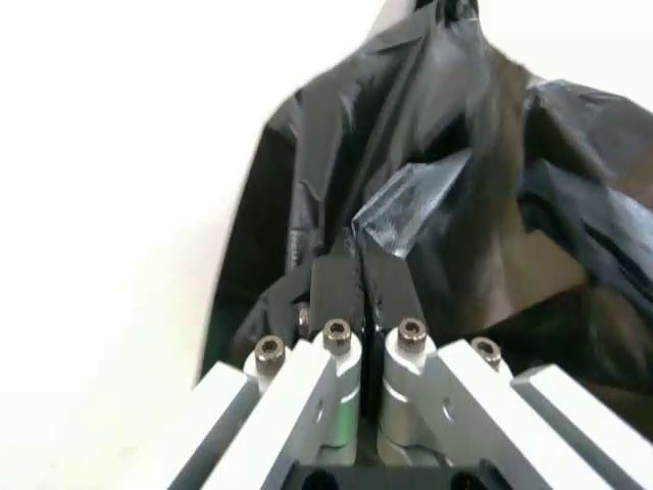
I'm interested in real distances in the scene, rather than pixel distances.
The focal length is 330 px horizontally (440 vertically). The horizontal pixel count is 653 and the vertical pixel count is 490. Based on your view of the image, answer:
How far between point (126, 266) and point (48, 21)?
0.142 m

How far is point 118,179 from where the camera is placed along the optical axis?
10.05 inches

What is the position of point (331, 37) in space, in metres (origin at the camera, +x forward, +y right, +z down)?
(0.272, 0.005, -0.130)

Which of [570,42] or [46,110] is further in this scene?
[570,42]

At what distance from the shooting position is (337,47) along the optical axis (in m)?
0.277

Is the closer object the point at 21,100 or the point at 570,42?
the point at 21,100

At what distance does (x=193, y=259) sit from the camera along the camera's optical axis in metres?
0.303

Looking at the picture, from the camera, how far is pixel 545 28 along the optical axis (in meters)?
0.338

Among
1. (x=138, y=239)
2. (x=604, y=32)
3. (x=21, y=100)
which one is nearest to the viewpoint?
(x=21, y=100)

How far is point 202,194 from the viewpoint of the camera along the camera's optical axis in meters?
0.284

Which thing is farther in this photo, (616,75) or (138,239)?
(616,75)

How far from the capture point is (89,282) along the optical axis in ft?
0.911

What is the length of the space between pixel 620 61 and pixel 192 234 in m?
0.496

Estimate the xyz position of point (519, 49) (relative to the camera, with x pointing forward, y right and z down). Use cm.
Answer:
(33.6, 19.9, -15.2)

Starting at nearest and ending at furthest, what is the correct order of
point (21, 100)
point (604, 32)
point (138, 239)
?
point (21, 100), point (138, 239), point (604, 32)

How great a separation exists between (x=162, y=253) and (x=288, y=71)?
0.161m

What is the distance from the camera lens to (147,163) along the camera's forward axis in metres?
0.258

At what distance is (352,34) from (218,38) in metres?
0.110

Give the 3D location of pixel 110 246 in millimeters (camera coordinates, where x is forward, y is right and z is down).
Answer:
(273, -179, -1)

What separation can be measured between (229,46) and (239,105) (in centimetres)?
3.3

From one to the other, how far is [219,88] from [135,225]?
111 mm

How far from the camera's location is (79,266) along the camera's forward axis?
0.270 m

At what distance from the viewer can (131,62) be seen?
9.01 inches
